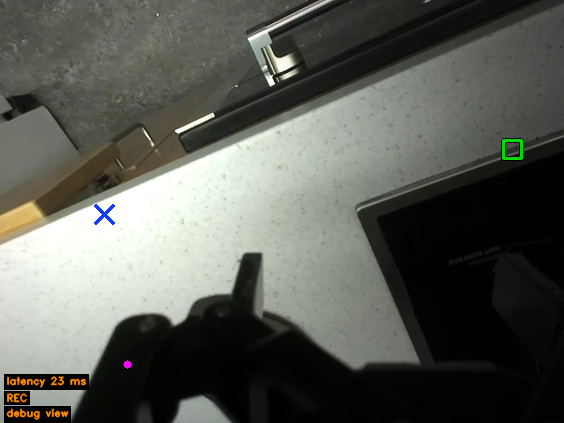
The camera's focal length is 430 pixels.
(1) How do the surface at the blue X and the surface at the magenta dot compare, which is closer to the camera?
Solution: surface at the magenta dot
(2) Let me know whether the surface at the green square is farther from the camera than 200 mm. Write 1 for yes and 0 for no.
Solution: 1
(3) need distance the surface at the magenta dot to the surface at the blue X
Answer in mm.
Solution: 226
